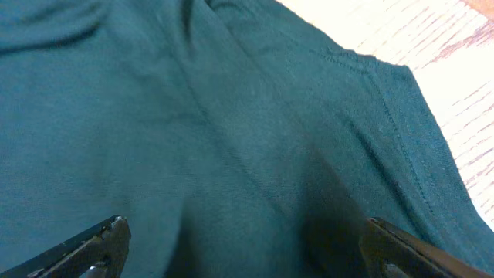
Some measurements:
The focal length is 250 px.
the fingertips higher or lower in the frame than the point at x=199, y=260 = higher
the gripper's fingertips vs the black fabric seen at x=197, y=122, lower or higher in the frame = lower
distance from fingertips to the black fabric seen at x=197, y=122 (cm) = 8.9
